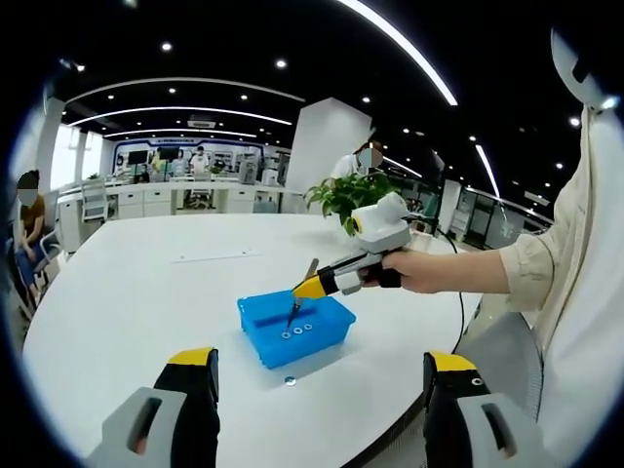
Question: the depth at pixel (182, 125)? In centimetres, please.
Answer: 389.6 cm, roughly.

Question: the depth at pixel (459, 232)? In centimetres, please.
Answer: 485.9 cm, roughly.

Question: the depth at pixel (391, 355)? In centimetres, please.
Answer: 31.9 cm, roughly.

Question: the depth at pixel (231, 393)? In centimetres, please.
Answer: 19.8 cm, roughly.

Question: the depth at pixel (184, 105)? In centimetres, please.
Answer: 285.8 cm, roughly.

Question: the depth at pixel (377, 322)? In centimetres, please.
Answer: 40.9 cm, roughly.

